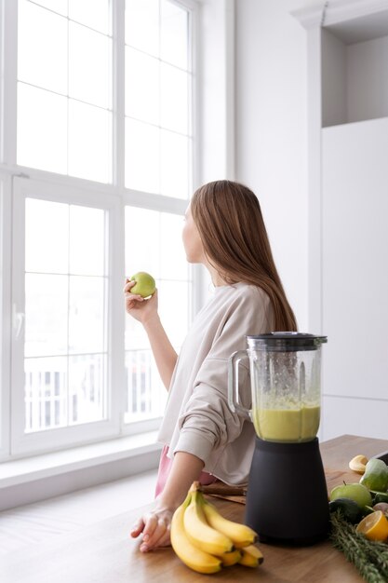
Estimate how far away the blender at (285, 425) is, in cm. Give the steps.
Endpoints: (277, 332), (280, 543)
Actual size ≈ 33.1 cm
Apparent size = sqrt((280 - 277)^2 + (543 - 332)^2) = 211 px
Focal length ≈ 650 px
Depth = focal length * actual size / apparent size = 650 * 33.1 / 211 = 102.0 cm
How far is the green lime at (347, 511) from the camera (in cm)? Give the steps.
Endpoints: (329, 501), (361, 517)
Actual size ≈ 6.0 cm
Apparent size = sqrt((361 - 329)^2 + (517 - 501)^2) = 36 px
Depth = focal length * actual size / apparent size = 650 * 6.0 / 36 = 108.3 cm
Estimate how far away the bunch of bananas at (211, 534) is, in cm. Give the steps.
Endpoints: (183, 502), (258, 566)
Actual size ≈ 14.0 cm
Apparent size = sqrt((258 - 183)^2 + (566 - 502)^2) = 99 px
Depth = focal length * actual size / apparent size = 650 * 14.0 / 99 = 91.9 cm
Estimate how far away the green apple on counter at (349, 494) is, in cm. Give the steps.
Endpoints: (330, 493), (372, 501)
Actual size ≈ 7.5 cm
Apparent size = sqrt((372 - 330)^2 + (501 - 493)^2) = 43 px
Depth = focal length * actual size / apparent size = 650 * 7.5 / 43 = 113.4 cm
